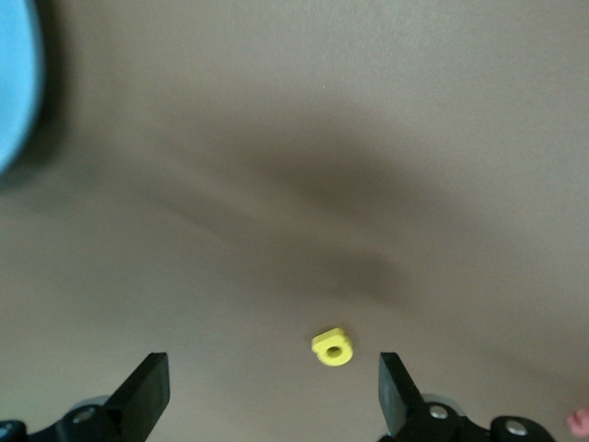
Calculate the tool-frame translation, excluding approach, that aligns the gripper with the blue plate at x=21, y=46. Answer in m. left: 0.128 / up: 0.150
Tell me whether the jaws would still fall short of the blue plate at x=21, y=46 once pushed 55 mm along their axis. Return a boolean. False
